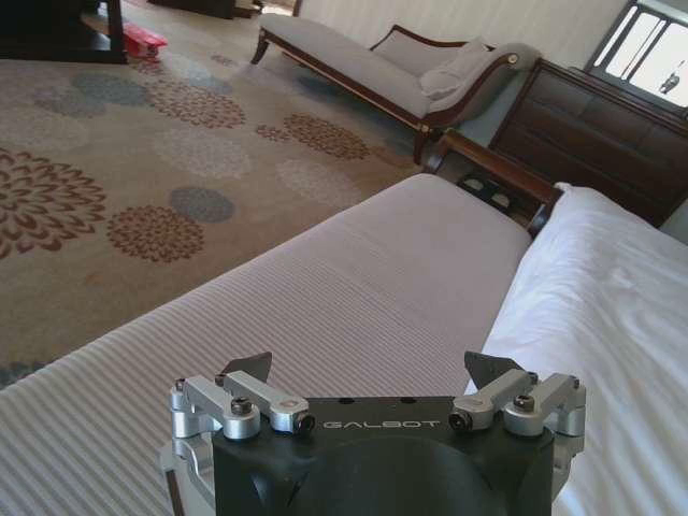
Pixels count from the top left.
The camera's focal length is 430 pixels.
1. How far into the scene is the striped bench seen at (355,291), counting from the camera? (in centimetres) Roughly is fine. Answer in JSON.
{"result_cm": 82}
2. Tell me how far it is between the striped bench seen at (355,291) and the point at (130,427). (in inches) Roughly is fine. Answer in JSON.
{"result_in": 18}
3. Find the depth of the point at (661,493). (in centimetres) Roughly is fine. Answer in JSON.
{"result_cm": 46}
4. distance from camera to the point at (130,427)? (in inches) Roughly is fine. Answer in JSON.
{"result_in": 19}
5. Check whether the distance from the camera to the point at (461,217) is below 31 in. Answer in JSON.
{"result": false}
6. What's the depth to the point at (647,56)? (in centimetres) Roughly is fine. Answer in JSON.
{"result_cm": 261}
